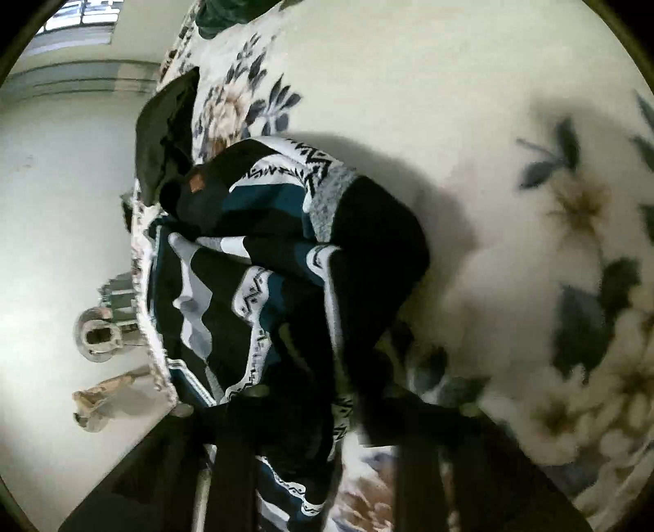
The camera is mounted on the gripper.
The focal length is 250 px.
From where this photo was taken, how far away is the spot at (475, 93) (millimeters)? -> About 85 millimeters from the camera.
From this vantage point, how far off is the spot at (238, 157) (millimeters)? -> That's 173 millimeters.
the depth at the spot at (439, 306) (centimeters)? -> Approximately 11.8 centimeters.
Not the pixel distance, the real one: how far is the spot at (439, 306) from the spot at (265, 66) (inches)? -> Close to 10.5 inches.
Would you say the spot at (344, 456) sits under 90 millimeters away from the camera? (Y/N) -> N
